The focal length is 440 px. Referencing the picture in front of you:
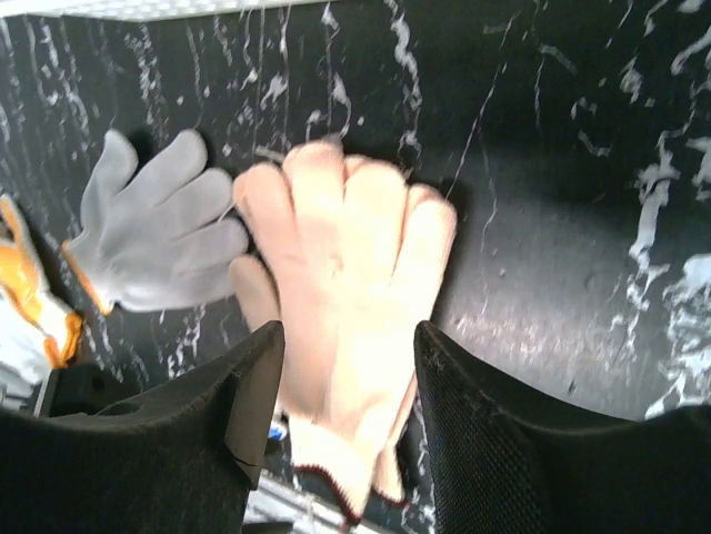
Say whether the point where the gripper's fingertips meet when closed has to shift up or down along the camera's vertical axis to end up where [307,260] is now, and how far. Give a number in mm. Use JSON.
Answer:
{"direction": "up", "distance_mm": 26}

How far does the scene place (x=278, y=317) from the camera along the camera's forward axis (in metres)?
0.272

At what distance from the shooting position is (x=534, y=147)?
17.7cm

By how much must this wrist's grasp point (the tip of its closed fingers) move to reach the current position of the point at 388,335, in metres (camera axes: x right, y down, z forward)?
(0.019, 0.013, 0.075)

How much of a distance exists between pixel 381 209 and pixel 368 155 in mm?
30

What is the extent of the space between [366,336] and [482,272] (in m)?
0.070

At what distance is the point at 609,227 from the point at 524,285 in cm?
4.2

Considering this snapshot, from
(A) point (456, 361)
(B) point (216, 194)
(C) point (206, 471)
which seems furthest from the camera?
(B) point (216, 194)

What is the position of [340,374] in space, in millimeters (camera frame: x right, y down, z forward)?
(-9, 59, 250)

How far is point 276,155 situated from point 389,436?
17.2cm

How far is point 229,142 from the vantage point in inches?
10.50

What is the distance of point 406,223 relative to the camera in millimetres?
209

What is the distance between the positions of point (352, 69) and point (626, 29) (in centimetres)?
11.3

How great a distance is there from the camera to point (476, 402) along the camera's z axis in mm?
79

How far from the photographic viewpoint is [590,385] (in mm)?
194

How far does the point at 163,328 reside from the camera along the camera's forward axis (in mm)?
374

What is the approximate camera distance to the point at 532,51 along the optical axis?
167 mm

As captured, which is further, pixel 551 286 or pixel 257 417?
pixel 551 286

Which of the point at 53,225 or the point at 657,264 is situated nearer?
the point at 657,264

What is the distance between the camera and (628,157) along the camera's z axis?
0.161 metres

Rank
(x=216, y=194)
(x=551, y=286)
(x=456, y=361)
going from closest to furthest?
(x=456, y=361)
(x=551, y=286)
(x=216, y=194)

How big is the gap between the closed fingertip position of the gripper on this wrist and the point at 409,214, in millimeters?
79

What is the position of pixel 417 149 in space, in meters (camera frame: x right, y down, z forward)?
(0.028, -0.057, 0.204)

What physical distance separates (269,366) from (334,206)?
120mm

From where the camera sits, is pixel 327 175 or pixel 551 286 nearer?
pixel 551 286

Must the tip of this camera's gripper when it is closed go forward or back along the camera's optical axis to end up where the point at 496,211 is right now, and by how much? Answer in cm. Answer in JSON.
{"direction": "forward", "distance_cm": 4.4}

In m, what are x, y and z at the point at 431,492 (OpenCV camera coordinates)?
(0.046, 0.135, 0.265)
